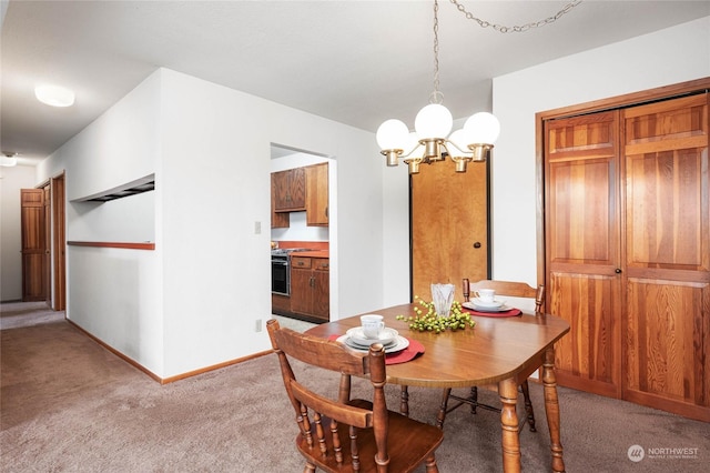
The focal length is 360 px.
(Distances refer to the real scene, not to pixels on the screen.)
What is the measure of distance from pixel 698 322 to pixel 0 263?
9.14 m

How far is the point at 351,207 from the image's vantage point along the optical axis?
4.36 meters

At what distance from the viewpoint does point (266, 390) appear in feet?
8.63

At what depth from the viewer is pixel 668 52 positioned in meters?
2.30

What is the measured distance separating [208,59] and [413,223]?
280 cm

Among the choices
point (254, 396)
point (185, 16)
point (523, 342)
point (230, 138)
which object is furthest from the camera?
point (230, 138)

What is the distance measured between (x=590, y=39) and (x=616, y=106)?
478mm

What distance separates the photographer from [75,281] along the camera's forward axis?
15.0 ft

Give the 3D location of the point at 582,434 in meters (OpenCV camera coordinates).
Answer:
(1.27, 1.10, 2.02)

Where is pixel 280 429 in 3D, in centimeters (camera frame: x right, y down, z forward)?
(-43, 111, 209)

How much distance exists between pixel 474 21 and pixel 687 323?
7.47 ft

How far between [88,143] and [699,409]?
5962 millimetres

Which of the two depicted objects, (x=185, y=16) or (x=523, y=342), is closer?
(x=523, y=342)

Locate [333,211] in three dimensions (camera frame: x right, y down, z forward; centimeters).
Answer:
(-25, -29, 425)

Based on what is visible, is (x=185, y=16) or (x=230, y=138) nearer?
(x=185, y=16)

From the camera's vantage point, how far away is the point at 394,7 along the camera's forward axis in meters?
2.06

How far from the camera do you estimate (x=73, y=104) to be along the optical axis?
356 centimetres

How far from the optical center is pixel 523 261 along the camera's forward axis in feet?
9.46

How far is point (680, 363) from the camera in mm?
2260

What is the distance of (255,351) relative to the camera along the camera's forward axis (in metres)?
3.37

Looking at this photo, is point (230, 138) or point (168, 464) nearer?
point (168, 464)

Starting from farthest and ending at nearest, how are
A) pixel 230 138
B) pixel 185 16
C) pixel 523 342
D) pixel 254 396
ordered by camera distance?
1. pixel 230 138
2. pixel 254 396
3. pixel 185 16
4. pixel 523 342

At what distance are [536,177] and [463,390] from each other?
170 cm
